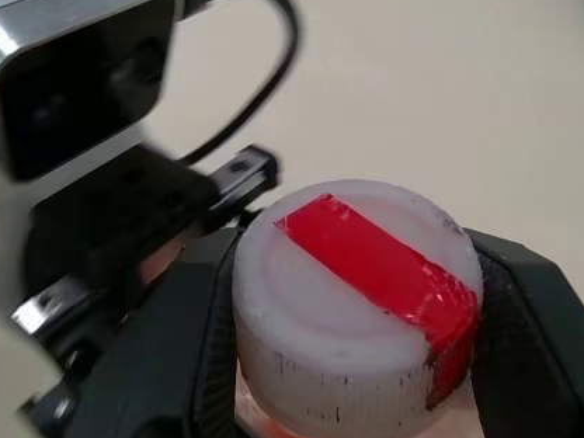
straight-line distance the spot at pixel (431, 417) to the spot at pixel (558, 351) (inches): 0.9
the spot at pixel (7, 198) observed depth (inches): 5.5
distance from the spot at pixel (275, 301) to the spot at pixel (553, 271) (inches): 1.6
